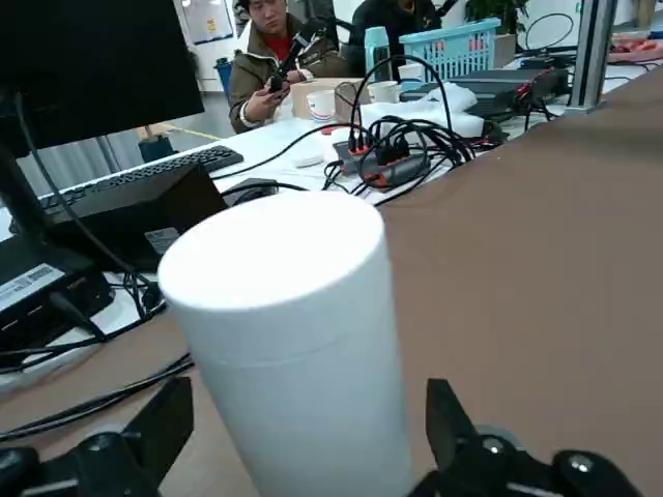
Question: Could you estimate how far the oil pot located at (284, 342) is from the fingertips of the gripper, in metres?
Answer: 0.077

